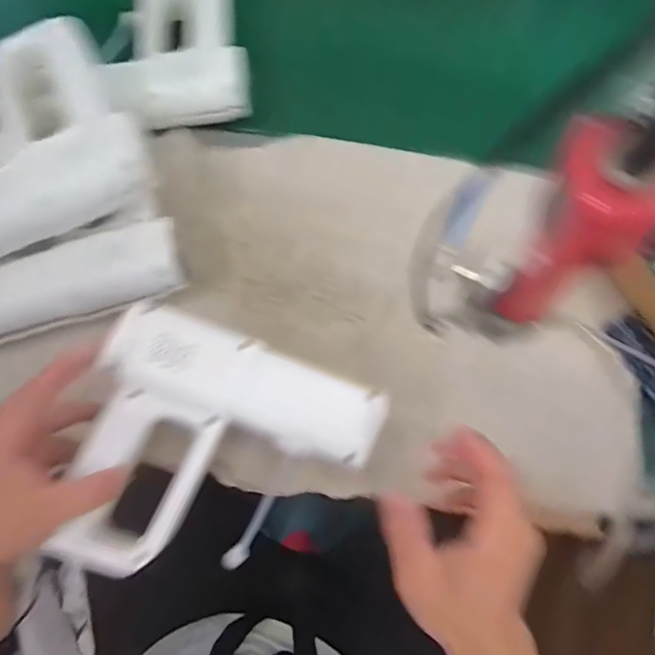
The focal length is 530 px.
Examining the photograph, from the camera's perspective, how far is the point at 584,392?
46.6 centimetres

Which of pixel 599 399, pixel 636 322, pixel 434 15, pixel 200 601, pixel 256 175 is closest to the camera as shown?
pixel 599 399

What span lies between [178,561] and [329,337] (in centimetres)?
39.0

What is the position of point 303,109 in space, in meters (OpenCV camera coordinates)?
(-0.035, -0.328, 0.791)

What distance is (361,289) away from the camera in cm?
50.4

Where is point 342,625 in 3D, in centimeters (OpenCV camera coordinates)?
(1.8, 35.7, 63.2)

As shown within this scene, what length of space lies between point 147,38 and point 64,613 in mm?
797

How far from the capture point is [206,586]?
648 mm

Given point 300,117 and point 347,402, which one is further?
point 300,117

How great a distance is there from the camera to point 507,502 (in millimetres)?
306

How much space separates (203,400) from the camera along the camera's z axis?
0.39 meters

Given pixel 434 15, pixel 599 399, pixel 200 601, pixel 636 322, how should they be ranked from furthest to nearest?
1. pixel 434 15
2. pixel 200 601
3. pixel 636 322
4. pixel 599 399

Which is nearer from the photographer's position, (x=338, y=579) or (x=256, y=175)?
(x=256, y=175)

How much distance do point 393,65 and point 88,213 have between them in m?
0.53

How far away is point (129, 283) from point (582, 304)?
0.42 metres

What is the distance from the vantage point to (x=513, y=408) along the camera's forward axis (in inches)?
19.17

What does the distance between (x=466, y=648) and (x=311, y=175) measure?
44.3 centimetres

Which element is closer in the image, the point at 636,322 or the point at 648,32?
the point at 636,322

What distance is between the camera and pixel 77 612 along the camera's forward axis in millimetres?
783

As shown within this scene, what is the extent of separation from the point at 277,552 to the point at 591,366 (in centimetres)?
43.5

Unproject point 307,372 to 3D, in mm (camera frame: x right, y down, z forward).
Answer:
(-15, 34, 397)

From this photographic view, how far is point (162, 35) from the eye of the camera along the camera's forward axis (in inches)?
23.15

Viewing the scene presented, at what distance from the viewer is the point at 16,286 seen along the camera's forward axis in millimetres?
478
